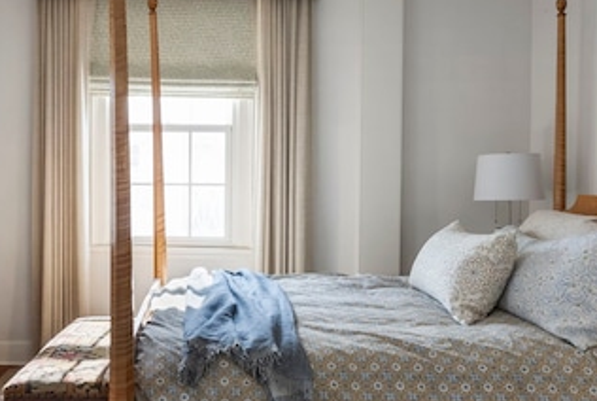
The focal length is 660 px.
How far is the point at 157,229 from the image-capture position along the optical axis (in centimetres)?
327

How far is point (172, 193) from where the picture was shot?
4.16 m

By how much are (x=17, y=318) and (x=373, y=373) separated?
284cm

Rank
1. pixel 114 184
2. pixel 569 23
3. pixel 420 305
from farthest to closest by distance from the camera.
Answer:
pixel 569 23 → pixel 420 305 → pixel 114 184

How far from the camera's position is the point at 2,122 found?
393 centimetres

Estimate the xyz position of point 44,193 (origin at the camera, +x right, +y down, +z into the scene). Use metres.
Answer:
(-1.55, -0.04, 3.90)

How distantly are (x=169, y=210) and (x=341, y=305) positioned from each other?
1.85 metres

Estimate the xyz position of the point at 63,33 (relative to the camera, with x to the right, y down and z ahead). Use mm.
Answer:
(-1441, -1023, 3893)

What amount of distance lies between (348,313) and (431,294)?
1.38 feet

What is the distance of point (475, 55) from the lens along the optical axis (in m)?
4.24

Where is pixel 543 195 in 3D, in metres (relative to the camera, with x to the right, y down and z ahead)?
(1.25, -0.03, 3.56)

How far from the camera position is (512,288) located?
2479 millimetres

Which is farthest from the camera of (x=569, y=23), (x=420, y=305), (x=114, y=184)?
(x=569, y=23)

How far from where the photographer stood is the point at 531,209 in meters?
4.19

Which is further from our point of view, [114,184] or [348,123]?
[348,123]

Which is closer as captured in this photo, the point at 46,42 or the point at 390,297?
the point at 390,297

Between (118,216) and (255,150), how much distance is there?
2305mm

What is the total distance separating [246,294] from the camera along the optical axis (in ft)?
8.44

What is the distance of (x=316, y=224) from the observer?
4.17 metres

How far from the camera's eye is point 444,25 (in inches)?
166

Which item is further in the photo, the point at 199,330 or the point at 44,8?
the point at 44,8

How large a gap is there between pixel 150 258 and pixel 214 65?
1267 mm

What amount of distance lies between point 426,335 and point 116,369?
963 millimetres
